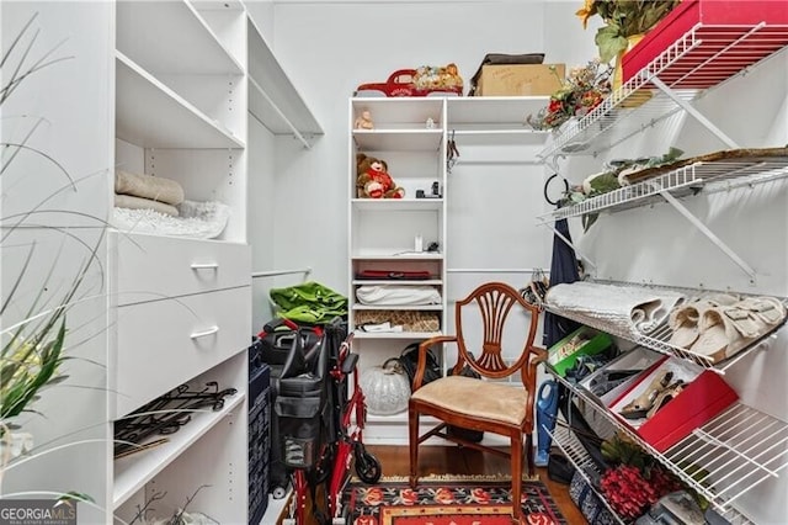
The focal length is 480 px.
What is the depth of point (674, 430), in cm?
136.7
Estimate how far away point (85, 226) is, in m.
1.072
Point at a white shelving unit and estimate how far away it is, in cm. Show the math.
Pixel: (418, 215)
Edges: (366, 436), (452, 96)
Apparent size = sqrt((452 - 366)**2 + (436 - 96)**2) = 351 px
True size ~ 206.3 cm
Depth = focal length * true size / apparent size = 480 * 206.3 / 351 = 282.1 cm
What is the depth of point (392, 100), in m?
2.538
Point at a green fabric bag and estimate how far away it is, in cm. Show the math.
Pixel: (309, 303)
Edges: (271, 298), (346, 307)
Apparent size = sqrt((346 - 271)**2 + (307 - 298)**2) = 76 px
True size ~ 40.5 cm
Depth = focal length * true size / apparent size = 480 * 40.5 / 76 = 255.8 cm
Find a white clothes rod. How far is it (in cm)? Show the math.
Pixel: (496, 270)
Edges: (446, 270), (549, 271)
Apparent size = sqrt((549 - 446)**2 + (271 - 270)**2) = 103 px
True size ~ 60.9 cm
Depth = focal length * true size / apparent size = 480 * 60.9 / 103 = 283.8 cm
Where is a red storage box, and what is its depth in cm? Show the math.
Pixel: (681, 406)
Edges: (627, 424), (727, 383)
Apparent size = sqrt((727 - 627)**2 + (424 - 383)**2) = 108 px
True size ~ 31.1 cm
Depth = focal length * true size / apparent size = 480 * 31.1 / 108 = 138.2 cm
